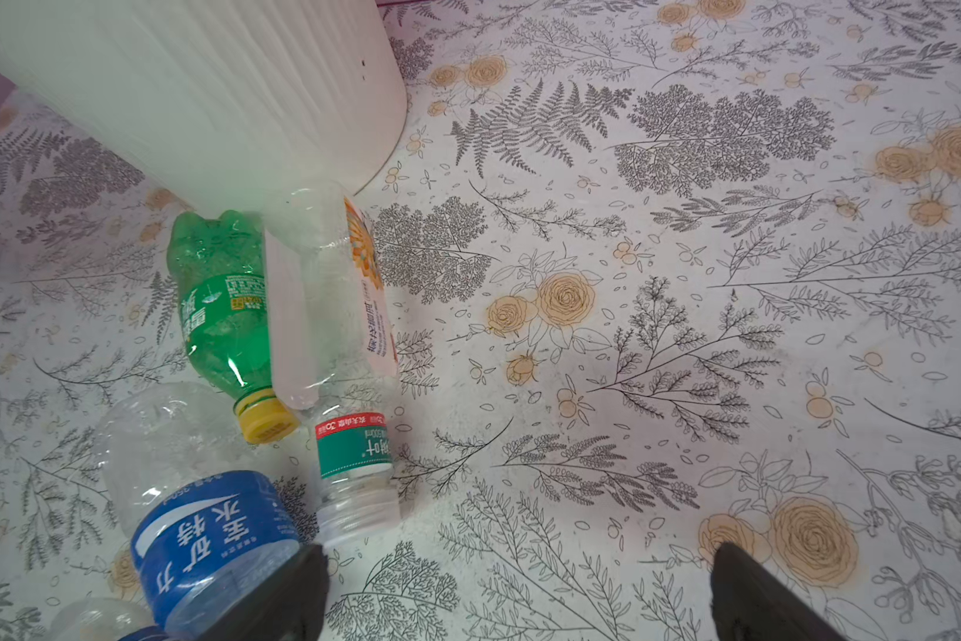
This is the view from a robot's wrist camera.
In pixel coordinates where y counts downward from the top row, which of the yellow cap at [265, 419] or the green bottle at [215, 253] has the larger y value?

the yellow cap

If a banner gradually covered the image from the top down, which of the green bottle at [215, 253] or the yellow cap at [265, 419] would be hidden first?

the green bottle

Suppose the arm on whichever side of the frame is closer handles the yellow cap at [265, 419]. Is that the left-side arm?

yes

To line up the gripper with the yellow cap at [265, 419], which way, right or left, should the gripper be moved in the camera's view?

left

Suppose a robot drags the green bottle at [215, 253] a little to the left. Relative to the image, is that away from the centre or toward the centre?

away from the centre

